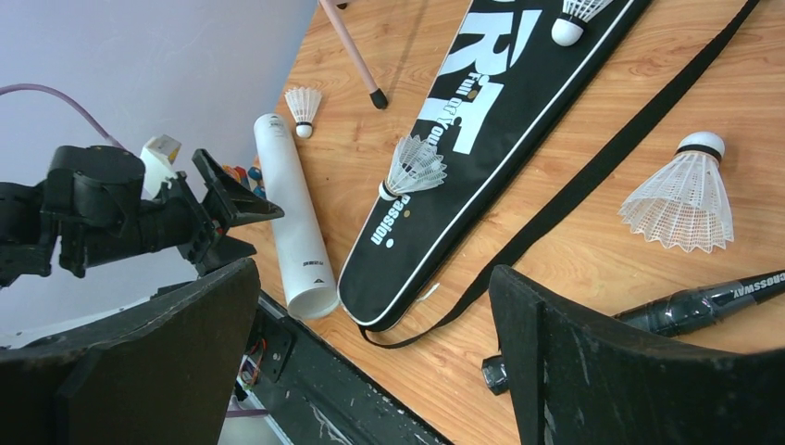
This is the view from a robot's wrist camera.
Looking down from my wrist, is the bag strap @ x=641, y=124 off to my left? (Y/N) N
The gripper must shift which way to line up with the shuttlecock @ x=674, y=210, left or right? right
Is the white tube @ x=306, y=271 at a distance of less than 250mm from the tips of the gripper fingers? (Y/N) N
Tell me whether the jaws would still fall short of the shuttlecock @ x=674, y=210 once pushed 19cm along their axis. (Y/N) N
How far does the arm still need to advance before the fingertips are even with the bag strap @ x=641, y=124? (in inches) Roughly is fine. 7
